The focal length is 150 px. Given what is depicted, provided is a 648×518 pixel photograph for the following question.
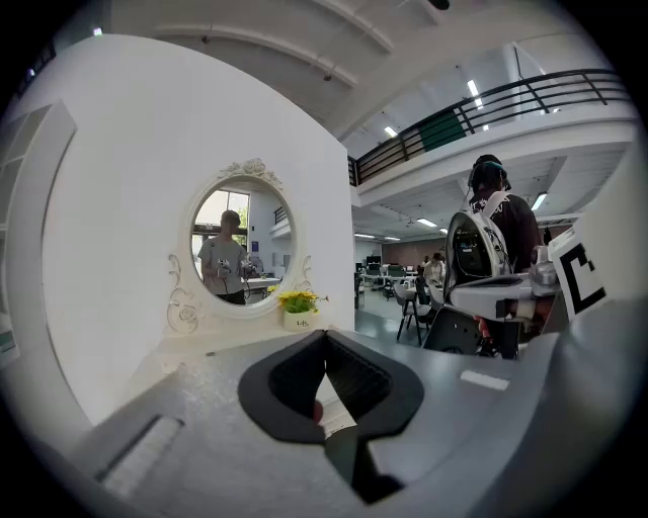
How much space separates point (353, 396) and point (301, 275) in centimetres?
68.5

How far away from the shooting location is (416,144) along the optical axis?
2140 mm

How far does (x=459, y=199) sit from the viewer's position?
282.9 centimetres

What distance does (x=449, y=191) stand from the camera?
2.559 metres

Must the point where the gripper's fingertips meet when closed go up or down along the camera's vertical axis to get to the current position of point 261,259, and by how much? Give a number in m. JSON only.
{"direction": "up", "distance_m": 0.047}

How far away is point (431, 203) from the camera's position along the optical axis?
10.796 ft

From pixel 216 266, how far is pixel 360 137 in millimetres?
5409

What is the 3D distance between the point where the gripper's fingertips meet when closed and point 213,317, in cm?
62.7

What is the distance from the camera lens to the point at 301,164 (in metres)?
0.769

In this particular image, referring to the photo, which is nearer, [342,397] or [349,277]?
[342,397]

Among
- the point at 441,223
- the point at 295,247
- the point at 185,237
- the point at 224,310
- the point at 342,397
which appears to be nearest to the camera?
the point at 342,397

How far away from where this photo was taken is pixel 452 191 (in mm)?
2544

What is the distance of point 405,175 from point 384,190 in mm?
539

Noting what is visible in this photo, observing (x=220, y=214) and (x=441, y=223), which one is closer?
(x=220, y=214)

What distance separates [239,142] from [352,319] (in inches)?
47.83

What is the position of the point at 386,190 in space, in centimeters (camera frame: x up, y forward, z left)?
(135.4, 279.1, -128.0)

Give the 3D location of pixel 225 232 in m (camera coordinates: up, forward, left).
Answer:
(0.111, 0.586, 0.415)

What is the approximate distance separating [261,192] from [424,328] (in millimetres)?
2922

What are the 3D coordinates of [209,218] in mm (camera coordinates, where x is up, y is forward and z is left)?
(166, 540, 469)

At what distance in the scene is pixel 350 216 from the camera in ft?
3.390

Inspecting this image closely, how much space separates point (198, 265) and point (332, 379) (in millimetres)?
649

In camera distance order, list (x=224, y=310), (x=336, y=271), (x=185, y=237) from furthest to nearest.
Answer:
(x=336, y=271)
(x=224, y=310)
(x=185, y=237)

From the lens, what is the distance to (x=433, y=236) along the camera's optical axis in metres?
4.538

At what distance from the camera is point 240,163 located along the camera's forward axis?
1.846 feet

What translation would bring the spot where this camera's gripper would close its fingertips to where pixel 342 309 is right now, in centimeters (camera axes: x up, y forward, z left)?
(-27.2, 82.9, -12.1)

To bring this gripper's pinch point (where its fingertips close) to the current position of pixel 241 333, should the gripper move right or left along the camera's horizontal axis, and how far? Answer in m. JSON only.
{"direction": "left", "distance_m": 0.341}
